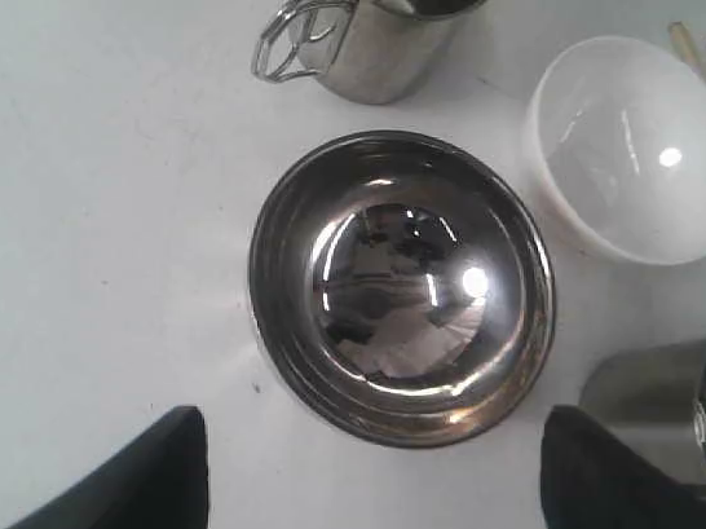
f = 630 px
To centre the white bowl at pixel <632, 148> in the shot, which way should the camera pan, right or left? Right.
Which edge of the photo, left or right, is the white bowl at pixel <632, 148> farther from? Left.
